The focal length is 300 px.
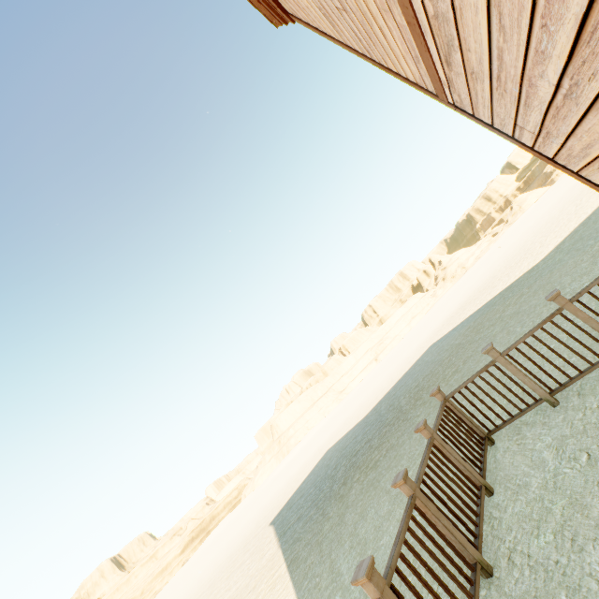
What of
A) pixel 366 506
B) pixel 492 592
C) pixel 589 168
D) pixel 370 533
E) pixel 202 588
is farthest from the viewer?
pixel 202 588

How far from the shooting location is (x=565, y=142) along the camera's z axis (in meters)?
2.81

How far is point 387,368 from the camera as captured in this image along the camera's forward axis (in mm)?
39656

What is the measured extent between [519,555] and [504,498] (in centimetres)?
77

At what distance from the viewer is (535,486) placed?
120 inches

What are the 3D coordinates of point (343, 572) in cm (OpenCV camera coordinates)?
(72, 448, 492)

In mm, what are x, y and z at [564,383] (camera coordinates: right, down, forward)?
(3317, 1047, 3744)

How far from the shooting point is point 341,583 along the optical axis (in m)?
4.68

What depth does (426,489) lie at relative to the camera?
15.9 ft

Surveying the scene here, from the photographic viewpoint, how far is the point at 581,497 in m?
2.53

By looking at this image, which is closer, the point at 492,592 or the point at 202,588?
the point at 492,592

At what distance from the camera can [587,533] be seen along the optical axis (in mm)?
2260

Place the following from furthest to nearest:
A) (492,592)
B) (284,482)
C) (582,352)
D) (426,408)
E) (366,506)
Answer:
1. (284,482)
2. (426,408)
3. (366,506)
4. (582,352)
5. (492,592)

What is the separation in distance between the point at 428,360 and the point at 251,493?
7473 centimetres

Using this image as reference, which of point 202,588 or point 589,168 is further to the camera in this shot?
point 202,588

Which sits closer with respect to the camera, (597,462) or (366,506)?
(597,462)

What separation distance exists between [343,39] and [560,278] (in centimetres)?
812

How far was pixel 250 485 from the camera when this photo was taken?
78.9m

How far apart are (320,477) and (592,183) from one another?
580 inches

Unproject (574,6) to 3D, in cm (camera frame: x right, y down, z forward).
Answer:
(127, -136, 139)

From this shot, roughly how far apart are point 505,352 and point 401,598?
3.10m

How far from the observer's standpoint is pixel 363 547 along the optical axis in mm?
5035

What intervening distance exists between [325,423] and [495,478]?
62.7 metres
